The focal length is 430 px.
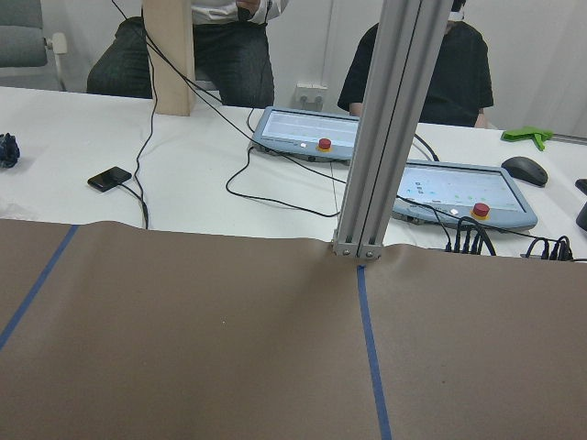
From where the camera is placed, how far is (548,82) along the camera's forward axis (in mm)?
2316

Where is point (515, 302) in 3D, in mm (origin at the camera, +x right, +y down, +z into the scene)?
(292, 106, 560)

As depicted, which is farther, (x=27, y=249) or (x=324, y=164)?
(x=324, y=164)

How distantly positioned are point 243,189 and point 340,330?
0.474m

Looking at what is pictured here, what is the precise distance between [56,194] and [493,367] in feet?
2.592

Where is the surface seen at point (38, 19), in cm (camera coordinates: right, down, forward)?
(-117.2, -92.9, 194.1)

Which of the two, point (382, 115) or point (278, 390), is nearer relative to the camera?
point (278, 390)

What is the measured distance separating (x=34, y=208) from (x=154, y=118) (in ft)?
1.388

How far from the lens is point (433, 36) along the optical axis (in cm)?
42.3

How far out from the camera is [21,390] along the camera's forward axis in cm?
40.7

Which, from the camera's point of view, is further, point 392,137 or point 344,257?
point 344,257

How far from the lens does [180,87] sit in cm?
108.2

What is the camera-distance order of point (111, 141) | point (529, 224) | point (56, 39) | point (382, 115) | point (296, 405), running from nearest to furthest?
point (296, 405) → point (382, 115) → point (529, 224) → point (111, 141) → point (56, 39)

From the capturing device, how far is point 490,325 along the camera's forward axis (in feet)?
1.720

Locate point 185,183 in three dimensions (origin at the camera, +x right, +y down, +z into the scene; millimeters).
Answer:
(-226, -80, 892)

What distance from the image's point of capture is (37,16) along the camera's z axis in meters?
1.934

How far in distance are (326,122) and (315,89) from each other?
1.375 metres

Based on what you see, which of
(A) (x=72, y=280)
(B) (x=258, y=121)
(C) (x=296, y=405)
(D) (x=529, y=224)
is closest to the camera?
(C) (x=296, y=405)

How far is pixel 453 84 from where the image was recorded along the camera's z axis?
142.0 cm

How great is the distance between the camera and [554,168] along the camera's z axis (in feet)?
3.600

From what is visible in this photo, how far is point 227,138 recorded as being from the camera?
106.0 centimetres

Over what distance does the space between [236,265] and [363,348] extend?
0.197 metres

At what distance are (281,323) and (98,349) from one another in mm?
199
